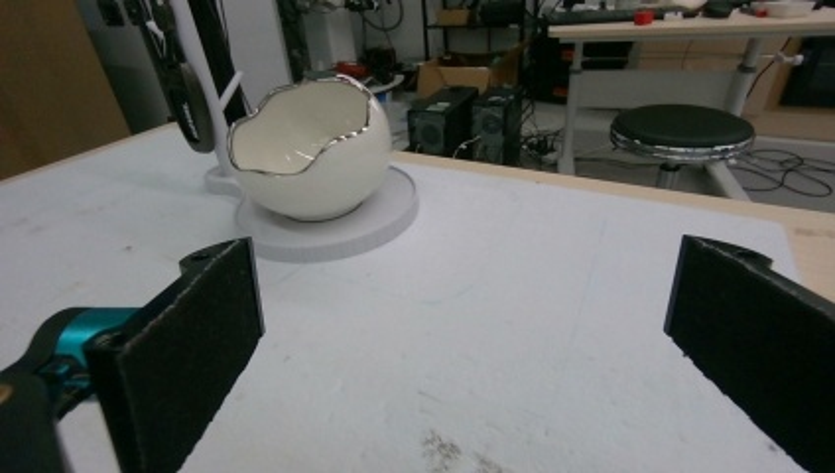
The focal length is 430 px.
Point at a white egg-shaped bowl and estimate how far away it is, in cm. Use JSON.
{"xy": [320, 125], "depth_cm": 39.7}
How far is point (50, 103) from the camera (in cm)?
160.7
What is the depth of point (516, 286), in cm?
29.5
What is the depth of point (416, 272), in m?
0.316
